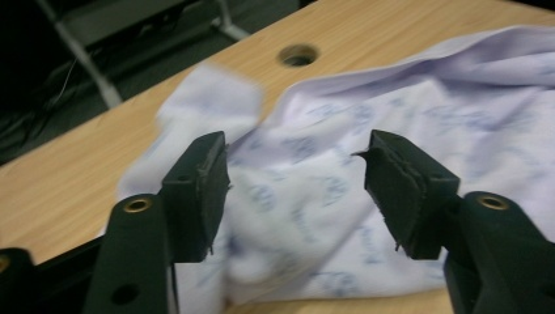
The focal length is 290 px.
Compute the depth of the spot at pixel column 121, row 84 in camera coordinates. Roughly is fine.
Approx. 1.52 m.
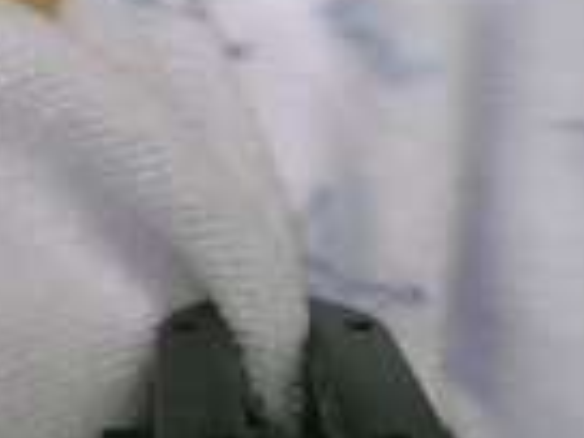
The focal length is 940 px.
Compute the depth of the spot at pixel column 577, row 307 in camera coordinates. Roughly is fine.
Approx. 0.16 m.
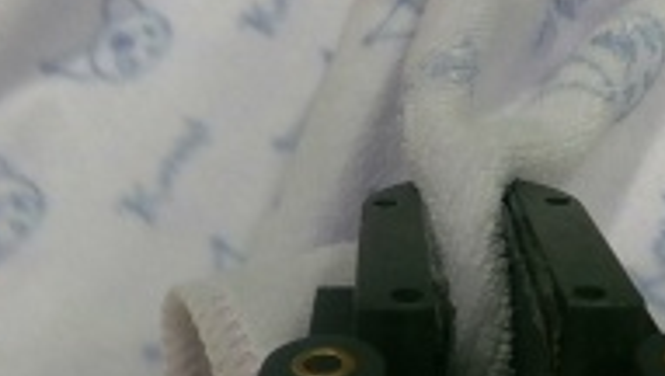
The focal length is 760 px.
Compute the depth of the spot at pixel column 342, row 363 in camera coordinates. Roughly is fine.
Approx. 0.07 m.
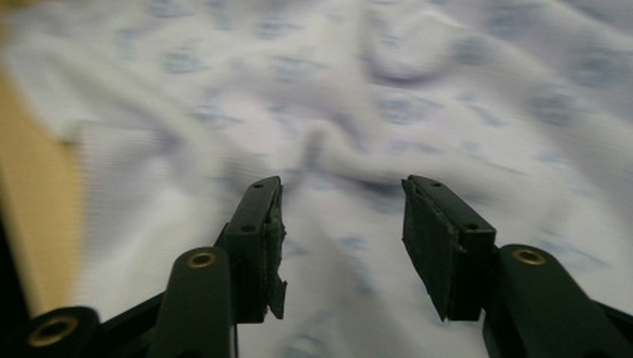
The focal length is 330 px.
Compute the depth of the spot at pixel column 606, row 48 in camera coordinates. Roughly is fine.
Approx. 0.20 m.
